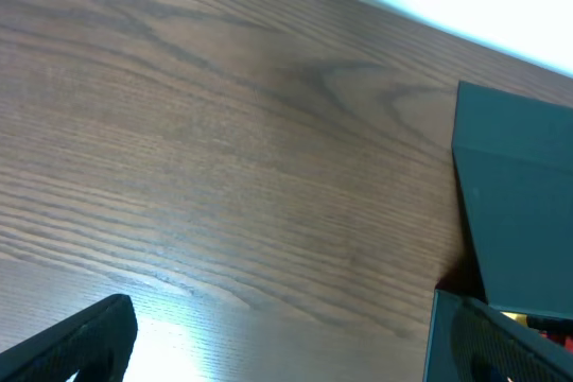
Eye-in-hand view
1. Checking alignment with the lid at (550, 245): does the arm go left or right? Tell me briefly.
My answer: right.
2. What advance is still needed to bring the fingertips level with the lid at (550, 245)? Answer in a sentence.
The lid at (550, 245) is 21.8 centimetres ahead.
